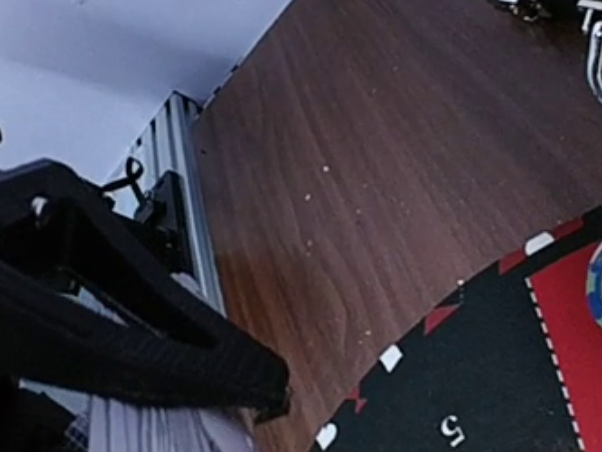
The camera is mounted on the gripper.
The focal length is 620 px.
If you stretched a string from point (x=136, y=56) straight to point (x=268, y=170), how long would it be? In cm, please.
I get 24.5 cm.
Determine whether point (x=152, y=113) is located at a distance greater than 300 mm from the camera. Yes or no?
yes
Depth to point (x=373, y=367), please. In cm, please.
Approximately 30.9 cm.
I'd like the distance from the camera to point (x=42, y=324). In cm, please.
9.5 cm.
